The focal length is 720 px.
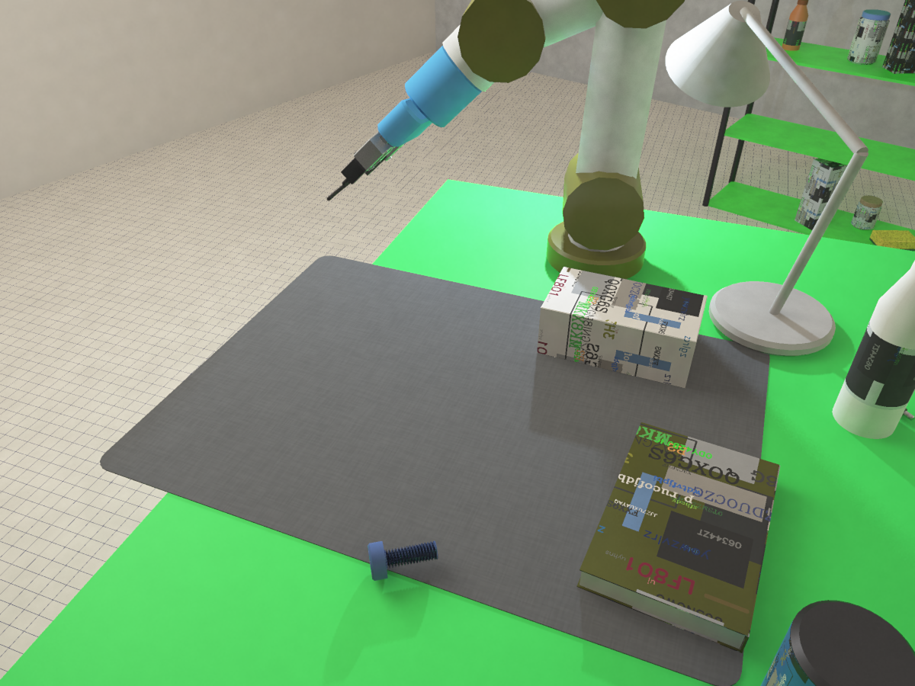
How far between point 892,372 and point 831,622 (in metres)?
0.331

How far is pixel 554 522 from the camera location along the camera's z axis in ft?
2.129

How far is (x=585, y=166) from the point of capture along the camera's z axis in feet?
3.005

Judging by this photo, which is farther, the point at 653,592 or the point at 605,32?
the point at 605,32

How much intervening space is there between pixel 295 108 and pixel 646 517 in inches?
123.36

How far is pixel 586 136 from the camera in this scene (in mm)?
896

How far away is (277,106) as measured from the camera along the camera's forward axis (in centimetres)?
337.6

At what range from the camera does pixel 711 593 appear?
56.4 cm

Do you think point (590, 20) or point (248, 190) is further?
point (248, 190)

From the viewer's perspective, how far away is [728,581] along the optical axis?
573 millimetres

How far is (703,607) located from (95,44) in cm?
289.7

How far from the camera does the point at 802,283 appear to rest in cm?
97.0

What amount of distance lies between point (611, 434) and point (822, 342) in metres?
0.300

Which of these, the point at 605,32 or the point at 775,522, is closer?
the point at 775,522

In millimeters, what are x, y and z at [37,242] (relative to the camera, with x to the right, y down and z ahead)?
(-1365, -328, 2340)

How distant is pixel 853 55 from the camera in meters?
2.127

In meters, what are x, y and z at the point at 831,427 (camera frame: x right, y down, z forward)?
(0.389, 0.088, 0.748)
